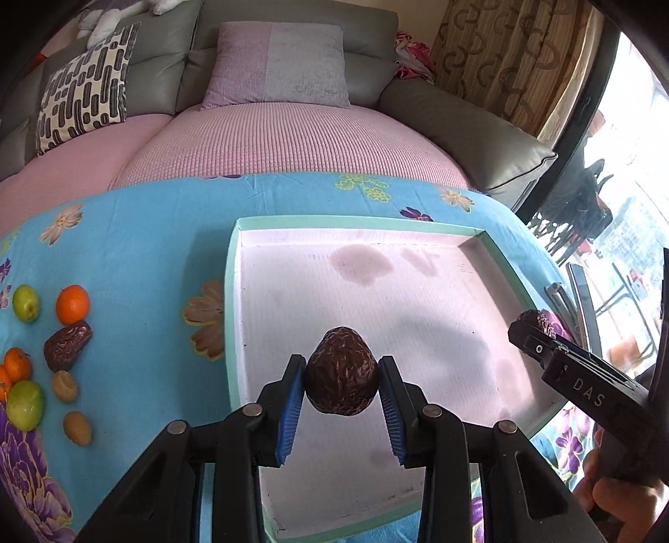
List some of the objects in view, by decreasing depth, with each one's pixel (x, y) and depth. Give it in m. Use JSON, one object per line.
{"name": "pink cloth", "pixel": [263, 137], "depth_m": 0.365}
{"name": "white shallow box", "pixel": [442, 300], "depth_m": 0.231}
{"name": "brown nut", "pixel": [341, 377], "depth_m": 0.104}

